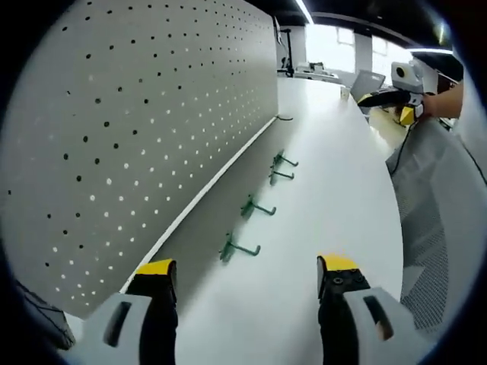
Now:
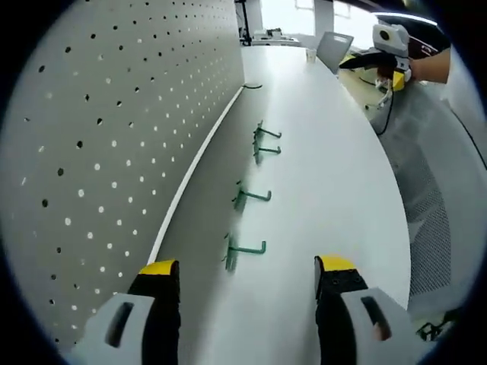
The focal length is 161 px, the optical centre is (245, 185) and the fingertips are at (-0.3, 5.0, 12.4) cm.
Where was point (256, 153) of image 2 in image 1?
[271, 175]
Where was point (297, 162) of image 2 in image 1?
[308, 188]
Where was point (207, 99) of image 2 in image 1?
[239, 123]
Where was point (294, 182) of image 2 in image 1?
[299, 204]
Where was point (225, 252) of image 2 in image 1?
[223, 245]
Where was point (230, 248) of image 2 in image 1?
[229, 244]
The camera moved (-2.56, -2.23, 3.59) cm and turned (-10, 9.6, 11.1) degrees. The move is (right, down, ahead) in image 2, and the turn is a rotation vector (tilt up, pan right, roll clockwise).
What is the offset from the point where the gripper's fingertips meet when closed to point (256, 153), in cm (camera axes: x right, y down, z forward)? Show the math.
In image 1: (271, 175)
Lens distortion: small
With the camera's turn undone = (271, 175) rotated by (10, -9.6, -11.1) degrees = (239, 144)
Parallax in x = 239 - 256 = -17 px
Pixels from centre = 239 - 245 = -6 px
Depth = (focal length × move right - pixels from centre × move ahead) / parallax = (161 × (-2.56) - (-6) × 3.59) / (-17) = (-412.16 - (-21.54)) / (-17) = -390.62 / (-17) = 23.0 cm
Right of the camera ≈ 1.5 cm
Down from the camera ≈ -4.7 cm
Offset = (right, down, depth) - fingertips = (1.5, -4.7, 23.0) - (-0.3, 5.0, 12.4) = (1.8, -9.7, 10.6) cm
Would closing now pinch that exact spot? no
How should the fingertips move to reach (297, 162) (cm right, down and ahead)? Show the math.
In image 1: (308, 188)
Lens distortion: too large to triangulate
Depth ≈ 23.5 cm
Right of the camera ≈ 7.9 cm
Down from the camera ≈ -3.6 cm
Offset = (right, down, depth) - fingertips = (7.9, -3.6, 23.5) - (-0.3, 5.0, 12.4) = (8.2, -8.6, 11.1) cm
Would closing now pinch that exact spot? no
